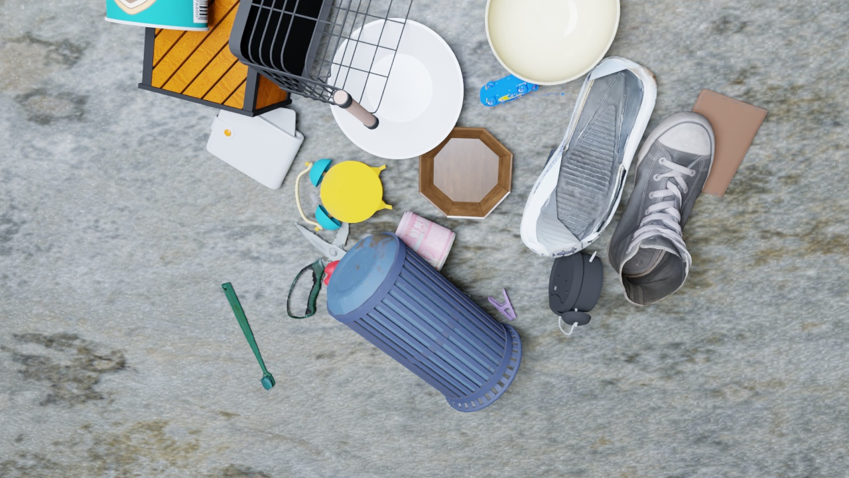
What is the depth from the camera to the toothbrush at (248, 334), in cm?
95.6
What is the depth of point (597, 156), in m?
0.750
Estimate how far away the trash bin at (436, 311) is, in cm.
79.9
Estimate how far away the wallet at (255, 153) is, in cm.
82.9
